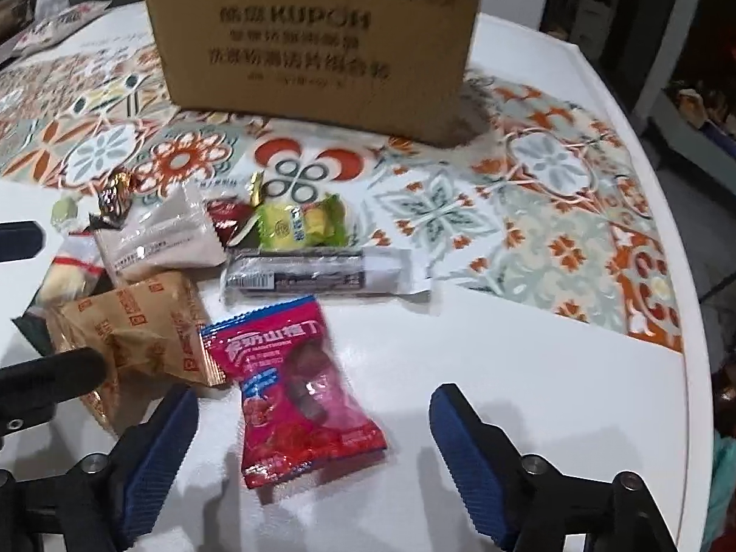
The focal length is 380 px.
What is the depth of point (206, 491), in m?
0.142
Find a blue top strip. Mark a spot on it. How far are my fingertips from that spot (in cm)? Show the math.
Where the fingertips would meet: pixel (317, 388), depth ~ 12.9 cm
Blue top strip: pixel (208, 331), depth ~ 16.8 cm
Ahead = object depth - fingertip depth = 16.8 - 12.9 = 3.9 cm
Right of the fingertips ~ -5.0 cm
Down from the fingertips ~ -1.5 cm
Total distance = sqrt(ahead**2 + right**2 + down**2) = sqrt(3.9**2 + (-5.0)**2 + (-1.5)**2) = 6.5 cm
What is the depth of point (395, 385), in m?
0.166
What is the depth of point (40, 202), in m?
0.247
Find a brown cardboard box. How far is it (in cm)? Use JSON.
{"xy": [340, 24], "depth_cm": 19.1}
